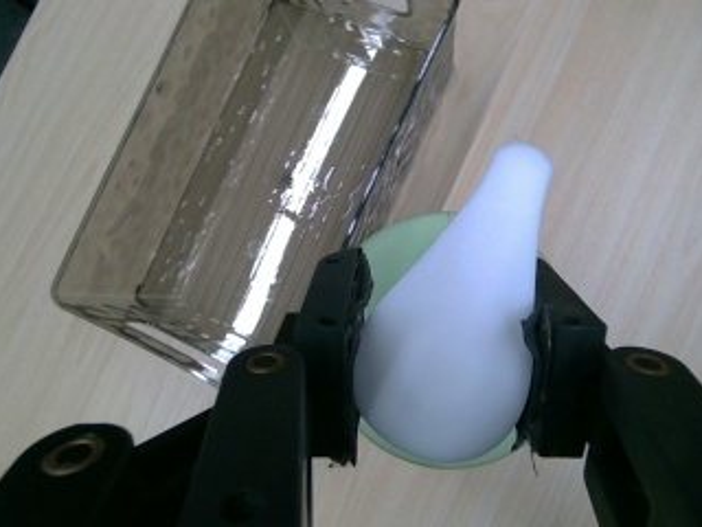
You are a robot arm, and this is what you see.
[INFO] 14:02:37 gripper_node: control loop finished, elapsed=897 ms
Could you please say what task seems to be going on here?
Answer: The gripper seems to be picking up or placing a smooth, white, pear-shaped object.
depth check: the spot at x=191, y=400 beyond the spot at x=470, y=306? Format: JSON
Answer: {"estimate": true}
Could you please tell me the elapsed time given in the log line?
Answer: The elapsed time in the log line is 897 ms.
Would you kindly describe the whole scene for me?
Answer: The view looks down on a light wood-grain surface, with a see-through, brownish-grey rectangular bin that looks empty at the upper left. Near the centre, two black gripper jaws are on either side of a smooth white object with a rounded base and a narrower top. A round, pale green item can be seen beneath the white object.
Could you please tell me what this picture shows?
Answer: A black gripper is around a smooth, white, pear-shaped object above a round green item, next to a clear, smoky-tinted plastic bin on a light wood-grain surface.
